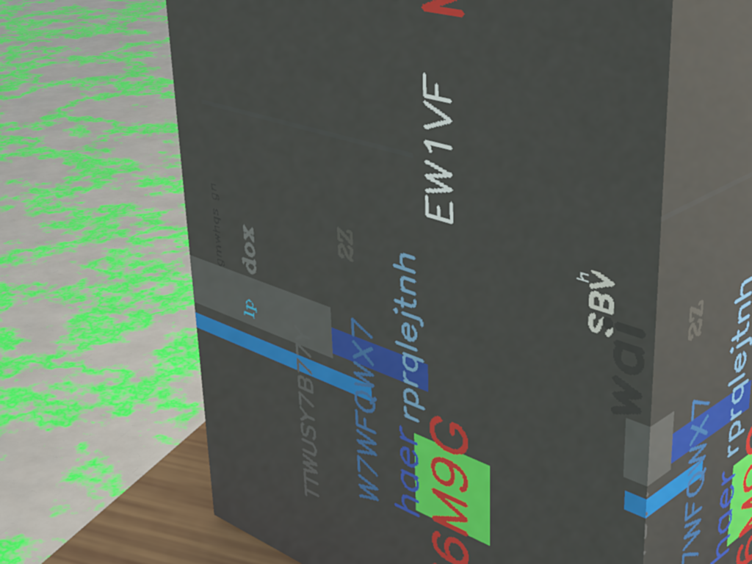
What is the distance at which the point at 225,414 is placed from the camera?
0.432m

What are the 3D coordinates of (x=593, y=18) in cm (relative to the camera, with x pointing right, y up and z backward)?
(4.6, 5.6, -28.7)

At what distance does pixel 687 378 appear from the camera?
0.318m

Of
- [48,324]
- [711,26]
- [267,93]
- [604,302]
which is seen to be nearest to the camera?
[711,26]

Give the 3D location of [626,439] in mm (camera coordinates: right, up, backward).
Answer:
(59, -37, -317)

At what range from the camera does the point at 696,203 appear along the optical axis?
300mm

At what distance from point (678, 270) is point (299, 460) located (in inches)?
6.03

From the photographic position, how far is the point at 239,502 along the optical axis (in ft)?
1.452

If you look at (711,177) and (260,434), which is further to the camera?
(260,434)

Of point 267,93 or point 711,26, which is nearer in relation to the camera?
point 711,26

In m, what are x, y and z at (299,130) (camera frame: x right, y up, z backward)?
(-0.021, 0.041, -0.365)

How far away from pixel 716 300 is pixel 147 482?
236 mm

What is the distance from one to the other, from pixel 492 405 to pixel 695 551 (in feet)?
0.209

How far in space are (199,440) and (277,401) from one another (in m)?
0.104

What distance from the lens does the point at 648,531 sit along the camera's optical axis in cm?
32.3

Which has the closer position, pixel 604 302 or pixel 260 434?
pixel 604 302

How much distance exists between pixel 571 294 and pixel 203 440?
0.742 feet

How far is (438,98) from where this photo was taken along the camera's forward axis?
325 millimetres

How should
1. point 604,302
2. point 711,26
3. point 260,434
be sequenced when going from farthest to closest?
point 260,434
point 604,302
point 711,26

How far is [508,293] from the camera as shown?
1.079 ft

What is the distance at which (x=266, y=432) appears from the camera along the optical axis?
41.9 centimetres

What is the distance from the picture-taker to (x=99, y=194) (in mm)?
2647

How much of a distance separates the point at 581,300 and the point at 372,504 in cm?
11.1
